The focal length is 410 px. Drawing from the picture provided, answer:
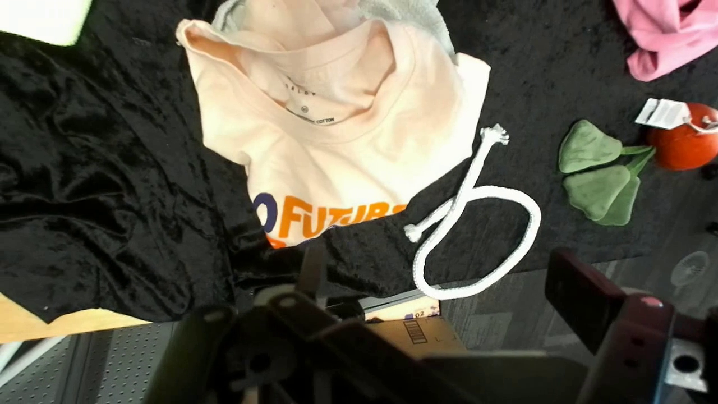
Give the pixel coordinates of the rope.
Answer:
[464, 193]

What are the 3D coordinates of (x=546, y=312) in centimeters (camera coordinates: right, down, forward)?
(97.4, 57.1, 216.4)

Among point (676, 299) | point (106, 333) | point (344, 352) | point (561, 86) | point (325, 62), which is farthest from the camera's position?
point (676, 299)

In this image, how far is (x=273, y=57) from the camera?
274 mm

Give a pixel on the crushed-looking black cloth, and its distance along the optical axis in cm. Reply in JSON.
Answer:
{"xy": [123, 157], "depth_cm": 38.6}

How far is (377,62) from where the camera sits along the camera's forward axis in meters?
0.29

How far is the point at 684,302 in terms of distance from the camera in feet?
7.92

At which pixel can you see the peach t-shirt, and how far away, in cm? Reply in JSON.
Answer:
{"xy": [336, 151], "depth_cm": 32.4}

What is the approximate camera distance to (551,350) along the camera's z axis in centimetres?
234.0

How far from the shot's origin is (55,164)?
1.223ft

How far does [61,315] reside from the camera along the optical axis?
454 mm

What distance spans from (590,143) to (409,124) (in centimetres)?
29.8

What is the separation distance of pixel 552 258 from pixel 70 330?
0.53 metres

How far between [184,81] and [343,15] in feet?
0.58

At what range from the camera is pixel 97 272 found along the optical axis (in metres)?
0.44

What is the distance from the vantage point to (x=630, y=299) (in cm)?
11.9

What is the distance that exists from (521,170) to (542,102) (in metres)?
0.09

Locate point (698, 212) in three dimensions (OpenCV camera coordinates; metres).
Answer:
(1.686, 0.043, 2.055)

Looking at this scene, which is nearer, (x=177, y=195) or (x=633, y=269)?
(x=177, y=195)

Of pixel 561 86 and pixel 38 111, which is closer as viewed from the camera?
pixel 38 111
